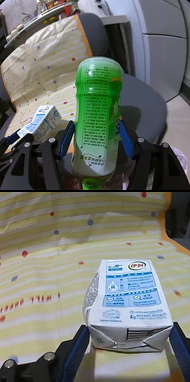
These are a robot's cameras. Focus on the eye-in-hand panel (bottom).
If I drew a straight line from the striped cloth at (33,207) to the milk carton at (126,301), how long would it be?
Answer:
275 mm
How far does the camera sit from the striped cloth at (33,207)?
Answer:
259 mm
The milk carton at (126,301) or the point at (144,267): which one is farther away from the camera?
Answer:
The point at (144,267)
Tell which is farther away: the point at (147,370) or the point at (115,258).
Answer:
The point at (115,258)
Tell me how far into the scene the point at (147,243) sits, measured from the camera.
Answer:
336 mm
